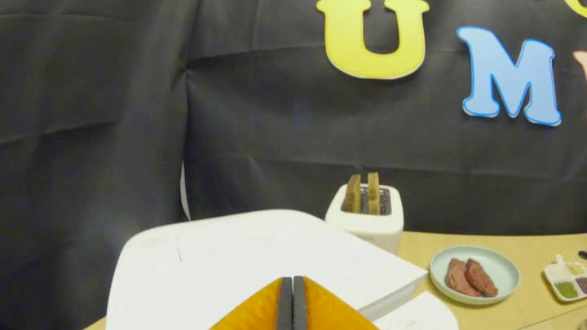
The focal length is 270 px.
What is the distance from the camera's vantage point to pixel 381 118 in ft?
2.36

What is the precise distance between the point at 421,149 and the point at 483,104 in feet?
0.81

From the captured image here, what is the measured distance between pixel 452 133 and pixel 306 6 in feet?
2.17

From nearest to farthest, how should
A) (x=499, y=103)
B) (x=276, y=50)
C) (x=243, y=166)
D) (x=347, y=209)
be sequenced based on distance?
1. (x=347, y=209)
2. (x=499, y=103)
3. (x=276, y=50)
4. (x=243, y=166)

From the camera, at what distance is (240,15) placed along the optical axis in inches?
32.91

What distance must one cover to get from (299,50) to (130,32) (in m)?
0.62

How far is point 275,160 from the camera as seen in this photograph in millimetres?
869

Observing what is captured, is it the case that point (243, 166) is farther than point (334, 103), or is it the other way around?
point (243, 166)

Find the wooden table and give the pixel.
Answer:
[499,327]

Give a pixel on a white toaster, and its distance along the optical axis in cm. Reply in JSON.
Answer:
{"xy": [368, 222], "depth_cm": 42.6}

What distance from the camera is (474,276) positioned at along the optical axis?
15.19 inches

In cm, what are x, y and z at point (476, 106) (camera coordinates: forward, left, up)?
(58.6, -51.8, 18.9)

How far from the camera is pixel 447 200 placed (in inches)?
26.80

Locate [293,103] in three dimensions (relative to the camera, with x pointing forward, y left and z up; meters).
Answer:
(0.805, -0.002, 0.221)

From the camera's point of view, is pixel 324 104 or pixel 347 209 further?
pixel 324 104

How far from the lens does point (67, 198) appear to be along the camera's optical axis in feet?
1.89

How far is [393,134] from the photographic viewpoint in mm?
714

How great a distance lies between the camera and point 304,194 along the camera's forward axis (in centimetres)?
85.8

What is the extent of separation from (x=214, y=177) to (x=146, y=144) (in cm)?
30.6

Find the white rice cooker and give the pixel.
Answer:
[222, 270]
